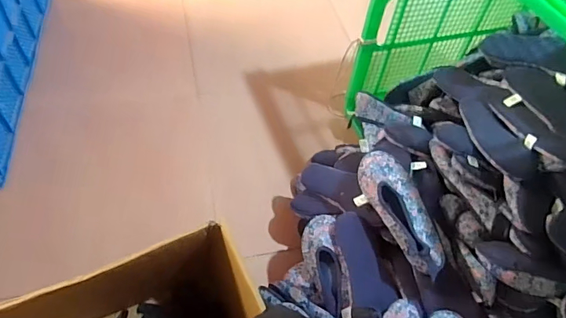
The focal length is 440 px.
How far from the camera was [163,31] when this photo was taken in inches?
65.34

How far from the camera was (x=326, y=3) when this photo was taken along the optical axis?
6.056 feet

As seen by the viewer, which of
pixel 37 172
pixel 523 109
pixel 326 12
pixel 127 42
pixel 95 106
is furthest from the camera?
pixel 326 12

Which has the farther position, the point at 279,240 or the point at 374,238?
the point at 279,240

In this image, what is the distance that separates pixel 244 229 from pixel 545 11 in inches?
31.52

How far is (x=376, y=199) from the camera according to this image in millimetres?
888

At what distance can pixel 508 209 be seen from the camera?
90.8 centimetres

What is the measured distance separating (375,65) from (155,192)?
73.1 cm

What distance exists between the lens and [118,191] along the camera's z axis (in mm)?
1179

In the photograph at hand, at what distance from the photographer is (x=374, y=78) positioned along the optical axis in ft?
4.390

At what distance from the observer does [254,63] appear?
1.569 meters

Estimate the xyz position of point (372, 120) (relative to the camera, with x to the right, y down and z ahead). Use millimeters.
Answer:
(257, -110, 1259)

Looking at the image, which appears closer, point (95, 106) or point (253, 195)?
point (253, 195)

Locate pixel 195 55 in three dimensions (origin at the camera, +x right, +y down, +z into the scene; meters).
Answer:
(-0.308, -0.367, 1.545)

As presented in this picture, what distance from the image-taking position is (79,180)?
1.178m

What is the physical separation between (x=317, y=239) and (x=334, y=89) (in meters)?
0.652

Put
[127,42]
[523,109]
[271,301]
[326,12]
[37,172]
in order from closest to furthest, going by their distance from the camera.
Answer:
[271,301]
[523,109]
[37,172]
[127,42]
[326,12]

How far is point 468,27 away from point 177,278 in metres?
1.102

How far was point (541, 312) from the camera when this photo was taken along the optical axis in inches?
32.42

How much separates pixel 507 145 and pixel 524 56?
23.8cm

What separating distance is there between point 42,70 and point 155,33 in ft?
1.382

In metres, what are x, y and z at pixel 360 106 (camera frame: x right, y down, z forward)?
(0.223, -0.151, 1.262)

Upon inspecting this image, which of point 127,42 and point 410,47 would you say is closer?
point 410,47
